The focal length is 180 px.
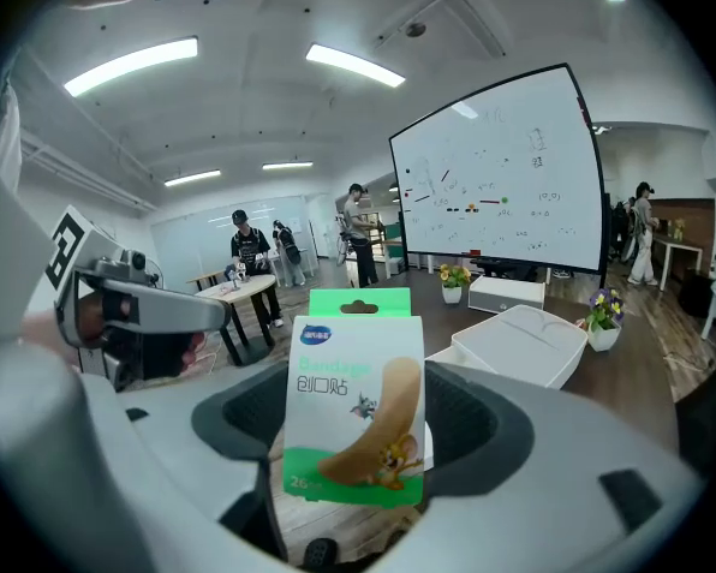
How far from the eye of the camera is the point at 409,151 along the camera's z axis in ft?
3.326

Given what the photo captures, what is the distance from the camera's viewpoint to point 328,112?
9.229 ft

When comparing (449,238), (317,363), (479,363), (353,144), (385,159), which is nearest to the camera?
(317,363)

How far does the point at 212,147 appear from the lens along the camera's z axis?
105.20 inches

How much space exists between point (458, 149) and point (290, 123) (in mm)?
4017

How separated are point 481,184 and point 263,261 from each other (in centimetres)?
216.9

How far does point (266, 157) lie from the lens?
12.785ft

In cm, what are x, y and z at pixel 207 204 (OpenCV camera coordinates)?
(-374.7, -198.5, 343.3)

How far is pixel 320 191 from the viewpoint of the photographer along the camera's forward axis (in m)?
4.928

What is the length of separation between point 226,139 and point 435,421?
199.11 inches

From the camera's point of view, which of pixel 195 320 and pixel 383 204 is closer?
pixel 195 320

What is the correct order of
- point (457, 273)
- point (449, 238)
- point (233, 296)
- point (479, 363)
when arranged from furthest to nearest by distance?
point (233, 296), point (449, 238), point (457, 273), point (479, 363)

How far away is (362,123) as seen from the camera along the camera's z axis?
10.993 ft

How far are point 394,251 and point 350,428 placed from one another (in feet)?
12.694

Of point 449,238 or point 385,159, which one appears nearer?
point 449,238

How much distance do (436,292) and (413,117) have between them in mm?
3647

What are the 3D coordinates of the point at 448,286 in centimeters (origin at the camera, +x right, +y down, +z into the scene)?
(33.0, 0.2, 62.0)

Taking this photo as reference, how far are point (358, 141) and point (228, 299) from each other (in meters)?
4.597

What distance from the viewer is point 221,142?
105.19 inches

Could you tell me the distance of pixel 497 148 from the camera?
23.29 inches

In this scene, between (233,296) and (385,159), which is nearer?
(233,296)

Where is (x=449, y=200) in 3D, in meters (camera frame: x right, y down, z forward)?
(0.540, -0.499, 0.925)

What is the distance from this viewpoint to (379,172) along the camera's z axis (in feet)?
12.227
